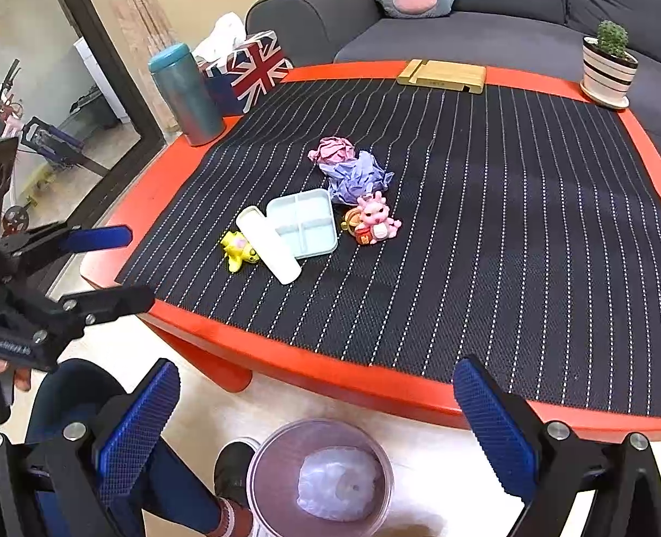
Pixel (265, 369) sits 25.4 cm from the camera.
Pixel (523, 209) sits 26.2 cm from the camera.
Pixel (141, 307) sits 16.0 cm from the camera.
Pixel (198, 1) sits 102.9 cm from the camera.
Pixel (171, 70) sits 35.8 cm from the camera.
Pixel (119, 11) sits 89.0 cm from the camera.
